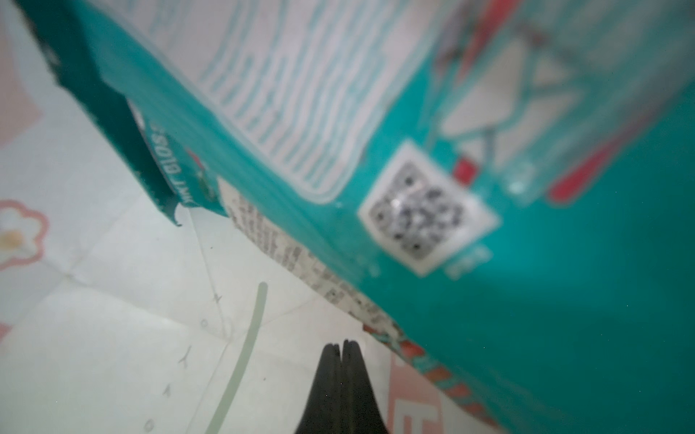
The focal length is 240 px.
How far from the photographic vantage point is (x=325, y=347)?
89mm

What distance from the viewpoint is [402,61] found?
0.143 feet

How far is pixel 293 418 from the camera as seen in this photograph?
6.48 inches

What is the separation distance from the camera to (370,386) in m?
0.070
